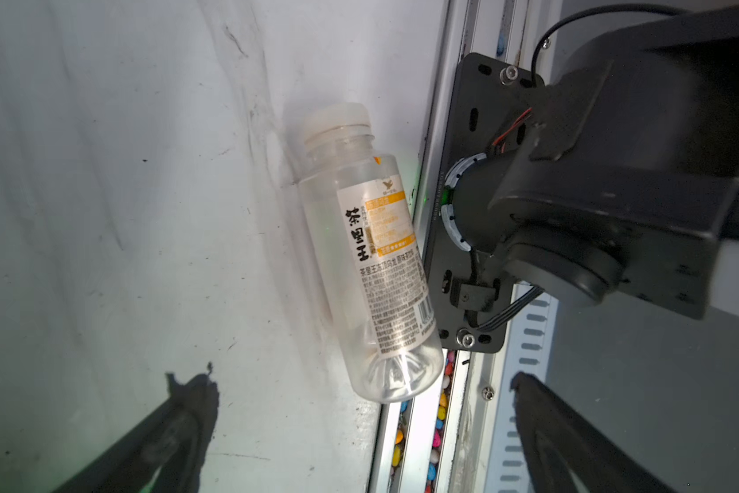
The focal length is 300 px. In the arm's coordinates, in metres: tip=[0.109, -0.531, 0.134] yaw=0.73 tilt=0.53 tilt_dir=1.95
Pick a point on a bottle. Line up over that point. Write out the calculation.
Bottle: pixel (352, 190)
Going straight down, the gripper lands at: (344, 328)
Error right in the picture ≈ 0.002 m
Error up in the picture ≈ 0.067 m
Picture right, in the arm's axes = (cos(yaw), sin(yaw)) = (cos(0.73), sin(0.73)) = (0.745, 0.667)
Picture up, in the arm's axes = (-sin(yaw), cos(yaw)) = (-0.667, 0.745)
Move = error right × picture right + error up × picture up = 0.002 × (0.745, 0.667) + 0.067 × (-0.667, 0.745) = (-0.043, 0.051) m
New position = tip + move = (0.109, -0.531) + (-0.043, 0.051) = (0.066, -0.480) m
Distance to move = √((-0.043)² + 0.051²) = 0.067 m
Already lined up (within 0.02 m)? 0.067 ≥ 0.02, so no
